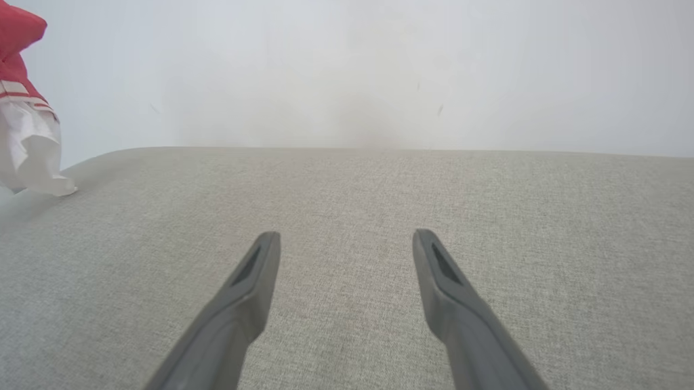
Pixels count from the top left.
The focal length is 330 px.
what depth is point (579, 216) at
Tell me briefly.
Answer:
0.221 meters, roughly.
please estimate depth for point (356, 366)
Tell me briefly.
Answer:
About 0.149 meters from the camera.
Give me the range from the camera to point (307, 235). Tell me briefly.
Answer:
I'd estimate 0.242 meters.
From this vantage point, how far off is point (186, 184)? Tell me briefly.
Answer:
That's 0.357 meters.
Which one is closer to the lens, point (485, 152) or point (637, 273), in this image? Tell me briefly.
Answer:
Point (637, 273), I think.
